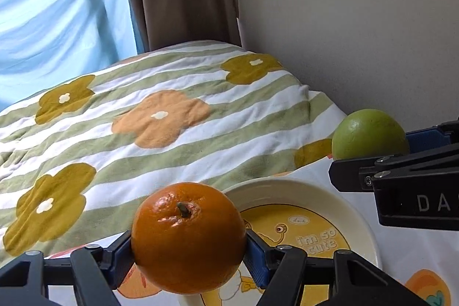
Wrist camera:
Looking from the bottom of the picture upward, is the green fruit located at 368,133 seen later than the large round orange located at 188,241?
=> Yes
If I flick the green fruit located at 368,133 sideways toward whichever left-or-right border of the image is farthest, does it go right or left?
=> Left
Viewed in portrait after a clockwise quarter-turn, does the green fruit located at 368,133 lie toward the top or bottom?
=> Bottom
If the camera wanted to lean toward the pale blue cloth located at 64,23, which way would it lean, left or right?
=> Left
